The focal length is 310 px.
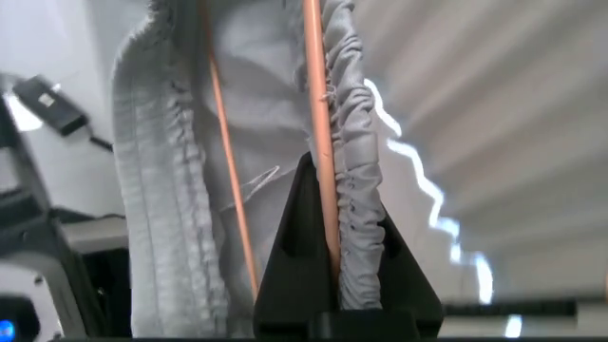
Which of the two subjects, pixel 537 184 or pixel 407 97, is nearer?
pixel 537 184

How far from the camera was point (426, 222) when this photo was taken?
1.373 meters

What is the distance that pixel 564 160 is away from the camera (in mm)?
965

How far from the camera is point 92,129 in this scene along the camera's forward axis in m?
1.033

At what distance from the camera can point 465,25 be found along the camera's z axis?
3.653 ft

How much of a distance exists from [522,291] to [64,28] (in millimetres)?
2046

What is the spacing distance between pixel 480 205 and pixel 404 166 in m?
0.365

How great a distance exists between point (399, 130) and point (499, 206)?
546mm

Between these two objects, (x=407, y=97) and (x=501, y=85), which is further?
(x=407, y=97)

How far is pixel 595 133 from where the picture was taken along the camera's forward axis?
0.885 m

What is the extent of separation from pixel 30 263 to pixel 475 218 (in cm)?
140.8

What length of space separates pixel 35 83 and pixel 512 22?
5.196 ft

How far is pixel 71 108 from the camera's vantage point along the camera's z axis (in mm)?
1002

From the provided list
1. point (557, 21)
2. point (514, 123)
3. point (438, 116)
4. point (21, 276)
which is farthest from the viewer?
point (438, 116)

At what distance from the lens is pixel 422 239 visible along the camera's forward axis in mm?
1329

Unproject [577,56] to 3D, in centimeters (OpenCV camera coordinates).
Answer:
(80.0, -33.0, 87.5)

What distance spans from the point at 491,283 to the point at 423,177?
0.541 metres

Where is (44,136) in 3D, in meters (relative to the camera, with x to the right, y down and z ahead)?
(-0.820, -0.109, 0.967)

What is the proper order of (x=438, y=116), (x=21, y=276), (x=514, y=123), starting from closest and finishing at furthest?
(x=21, y=276) → (x=514, y=123) → (x=438, y=116)

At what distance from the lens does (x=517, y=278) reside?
1.220 meters

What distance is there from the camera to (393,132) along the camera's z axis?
1.524m

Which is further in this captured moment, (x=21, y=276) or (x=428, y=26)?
(x=428, y=26)

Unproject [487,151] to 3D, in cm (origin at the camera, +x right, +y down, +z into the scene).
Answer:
(72.0, -7.4, 117.3)
